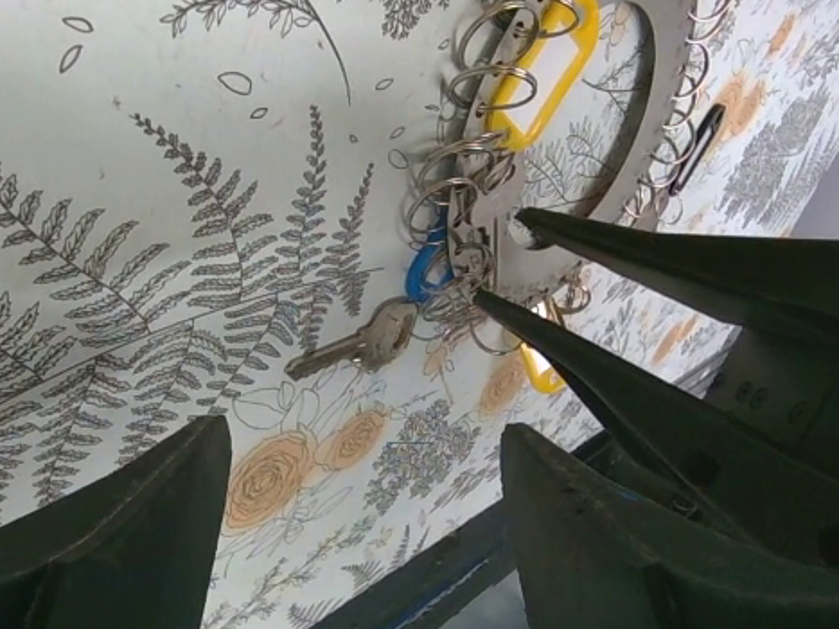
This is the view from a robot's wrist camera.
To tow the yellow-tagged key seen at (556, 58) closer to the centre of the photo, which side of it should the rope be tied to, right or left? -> left
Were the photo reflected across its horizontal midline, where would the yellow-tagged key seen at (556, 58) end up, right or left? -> right
